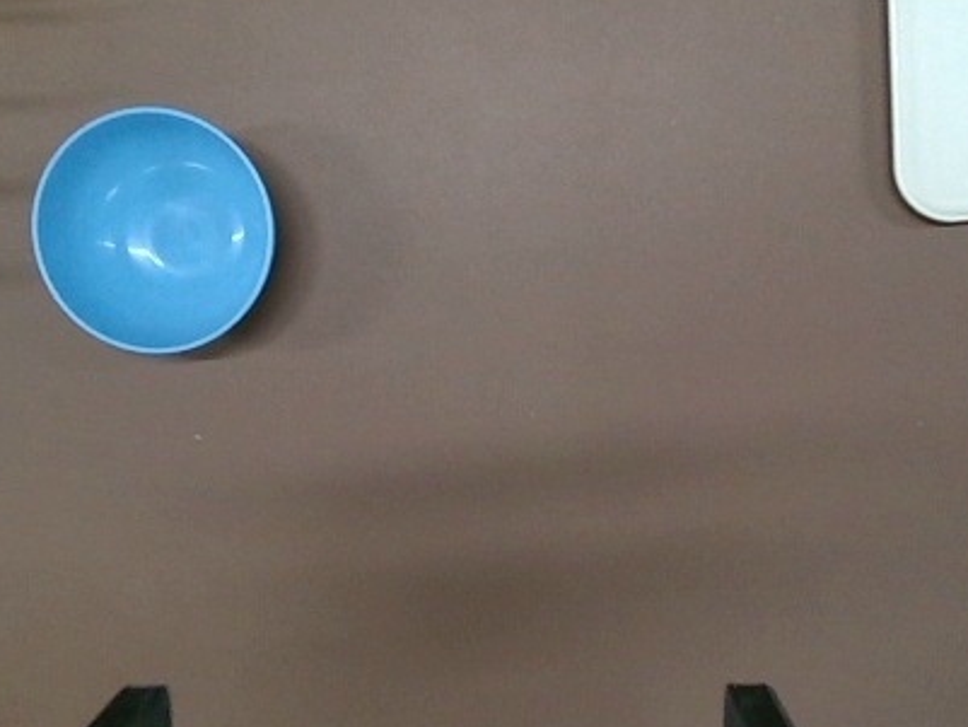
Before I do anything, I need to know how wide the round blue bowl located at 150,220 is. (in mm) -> My estimate is 129 mm.
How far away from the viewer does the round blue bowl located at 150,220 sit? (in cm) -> Close to 54.7 cm.
